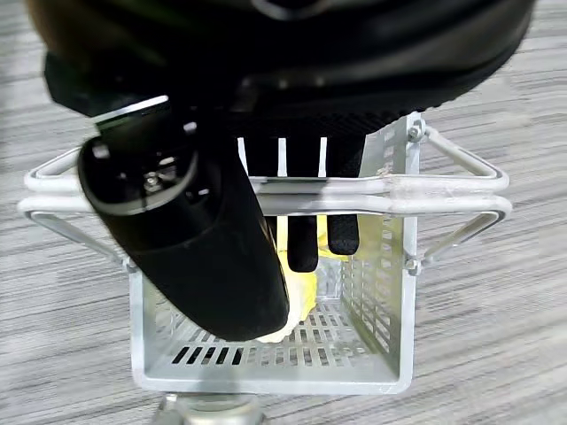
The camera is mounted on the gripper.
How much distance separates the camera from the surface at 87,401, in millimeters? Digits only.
532
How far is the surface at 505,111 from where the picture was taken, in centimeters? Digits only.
77.3
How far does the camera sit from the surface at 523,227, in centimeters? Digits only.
67.2
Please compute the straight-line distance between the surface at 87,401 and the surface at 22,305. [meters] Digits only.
0.249
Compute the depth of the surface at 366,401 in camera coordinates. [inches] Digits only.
21.8
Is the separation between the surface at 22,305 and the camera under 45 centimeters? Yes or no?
No
